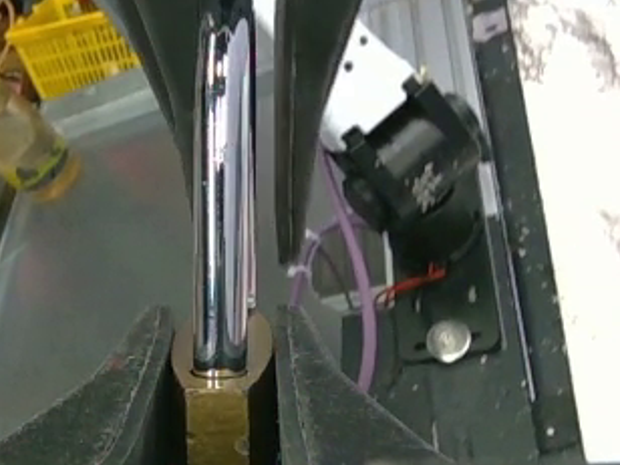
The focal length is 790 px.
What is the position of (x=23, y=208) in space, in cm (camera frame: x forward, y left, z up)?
(83.4, 30.9, 2.6)

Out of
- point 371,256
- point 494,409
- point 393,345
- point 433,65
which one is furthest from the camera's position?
point 433,65

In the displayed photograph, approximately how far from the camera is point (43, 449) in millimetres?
81

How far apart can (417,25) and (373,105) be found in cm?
30.6

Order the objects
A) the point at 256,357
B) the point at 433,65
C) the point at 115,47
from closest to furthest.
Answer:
the point at 256,357 → the point at 433,65 → the point at 115,47

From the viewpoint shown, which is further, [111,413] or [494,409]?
[494,409]

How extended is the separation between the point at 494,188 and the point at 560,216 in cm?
5.7

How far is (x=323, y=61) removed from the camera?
0.502 ft

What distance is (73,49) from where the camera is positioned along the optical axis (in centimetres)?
184.7

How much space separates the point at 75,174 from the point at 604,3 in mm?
532

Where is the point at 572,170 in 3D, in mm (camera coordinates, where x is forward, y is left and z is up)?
(580, -189, 45)

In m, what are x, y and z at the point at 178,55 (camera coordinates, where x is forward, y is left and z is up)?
(0.149, 0.025, 0.034)

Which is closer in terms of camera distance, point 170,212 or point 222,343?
point 222,343

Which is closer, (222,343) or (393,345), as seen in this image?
(222,343)

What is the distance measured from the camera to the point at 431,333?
54.5 centimetres

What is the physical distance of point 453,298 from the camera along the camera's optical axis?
0.55 meters

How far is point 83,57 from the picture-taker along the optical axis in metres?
1.86

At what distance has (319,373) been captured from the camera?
0.352 ft

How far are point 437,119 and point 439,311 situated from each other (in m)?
0.14

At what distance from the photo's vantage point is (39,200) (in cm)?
82.7

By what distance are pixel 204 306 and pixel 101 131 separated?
78.3cm

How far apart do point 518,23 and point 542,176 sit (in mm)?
171

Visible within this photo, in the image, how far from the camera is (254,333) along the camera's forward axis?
116mm
